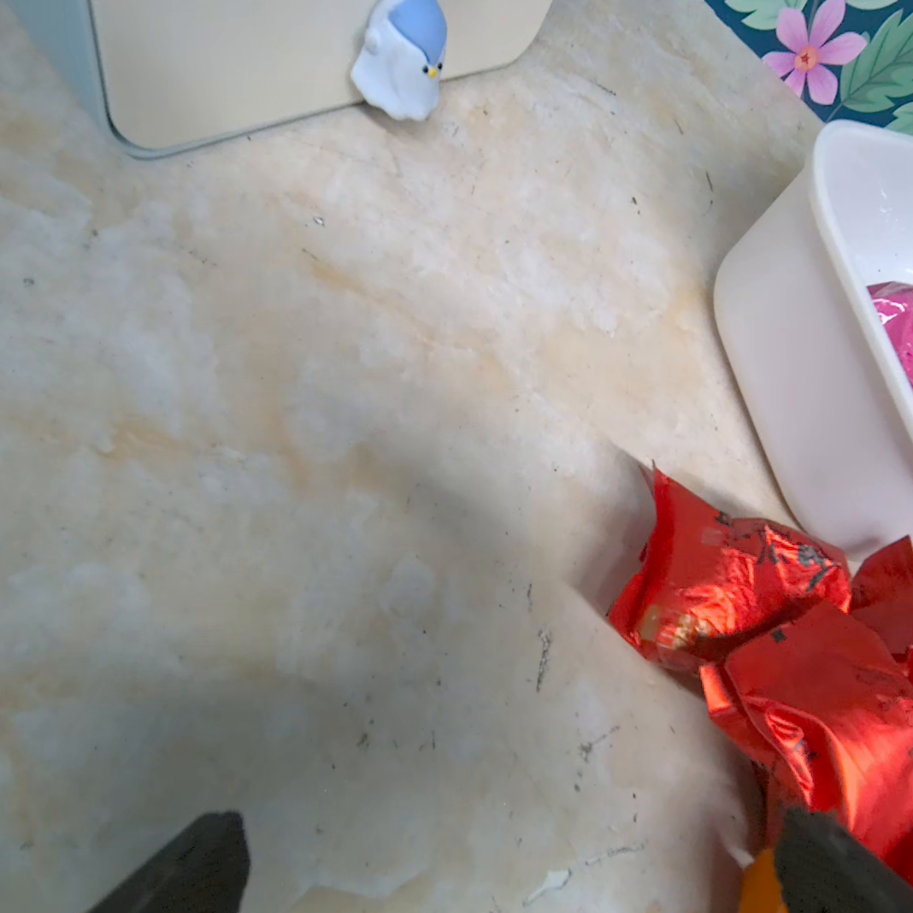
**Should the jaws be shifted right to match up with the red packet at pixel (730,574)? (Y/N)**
Y.

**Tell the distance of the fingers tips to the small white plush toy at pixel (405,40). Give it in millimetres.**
198 millimetres.

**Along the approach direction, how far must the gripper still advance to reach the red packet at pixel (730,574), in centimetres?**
8.1 centimetres.

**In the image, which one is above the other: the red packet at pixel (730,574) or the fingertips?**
The red packet at pixel (730,574).

